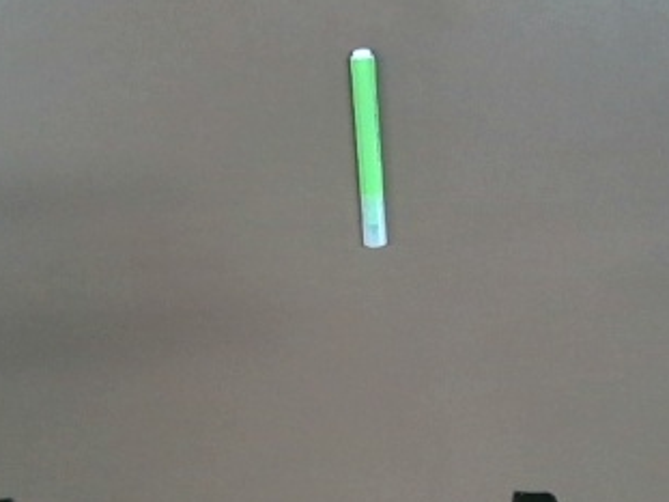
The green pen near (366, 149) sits fifty-six centimetres from the camera.
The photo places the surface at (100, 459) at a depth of sixty-two centimetres.
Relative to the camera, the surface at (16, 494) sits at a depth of sixty-two centimetres.
